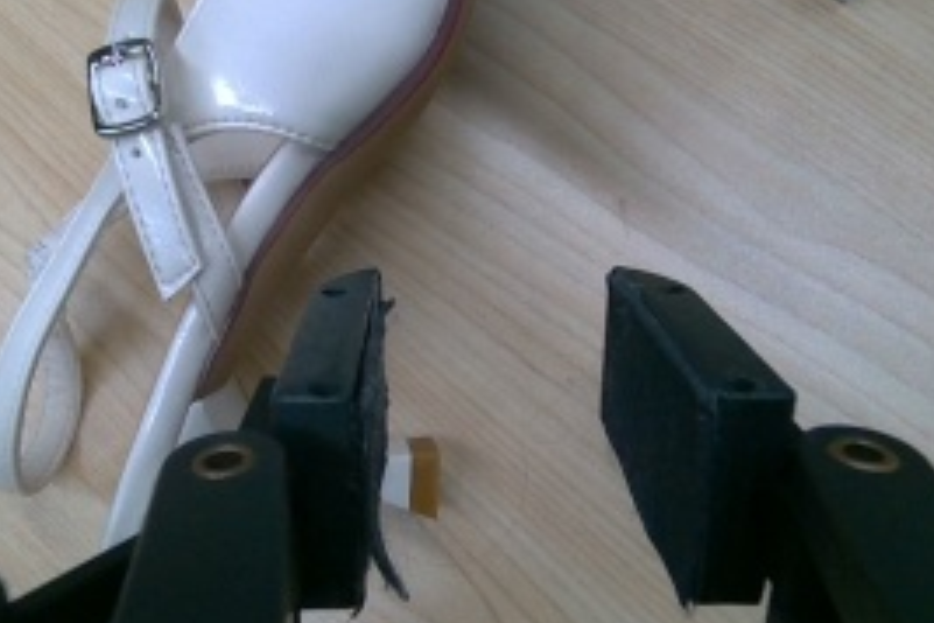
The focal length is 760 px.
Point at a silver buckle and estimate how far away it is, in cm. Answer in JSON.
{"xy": [120, 61], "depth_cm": 12.9}
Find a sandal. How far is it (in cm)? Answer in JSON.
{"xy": [260, 92], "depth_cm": 14.0}
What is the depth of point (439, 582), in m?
0.180
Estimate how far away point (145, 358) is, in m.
0.196
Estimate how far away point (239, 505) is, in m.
0.064
